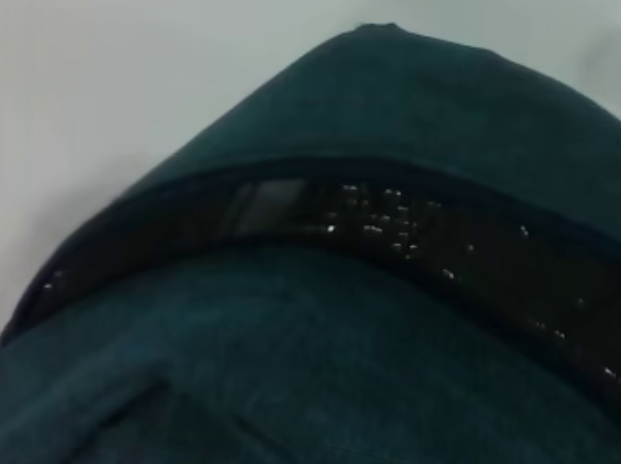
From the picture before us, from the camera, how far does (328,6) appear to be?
0.488 meters

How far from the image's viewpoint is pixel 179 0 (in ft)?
1.541

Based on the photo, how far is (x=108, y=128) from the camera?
1.402ft

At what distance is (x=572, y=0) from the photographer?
0.526 metres

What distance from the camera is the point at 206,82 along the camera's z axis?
0.450 meters

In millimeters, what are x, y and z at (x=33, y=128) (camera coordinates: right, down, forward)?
(-102, -39, 420)

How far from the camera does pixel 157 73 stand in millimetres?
446

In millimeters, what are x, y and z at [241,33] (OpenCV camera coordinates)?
(-29, -84, 468)

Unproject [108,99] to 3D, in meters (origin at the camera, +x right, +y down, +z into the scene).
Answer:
(-0.078, -0.051, 0.435)

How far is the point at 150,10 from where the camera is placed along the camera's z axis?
18.25 inches

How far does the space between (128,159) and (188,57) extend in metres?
0.058

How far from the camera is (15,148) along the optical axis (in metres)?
0.414

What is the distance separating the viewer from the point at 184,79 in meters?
0.449
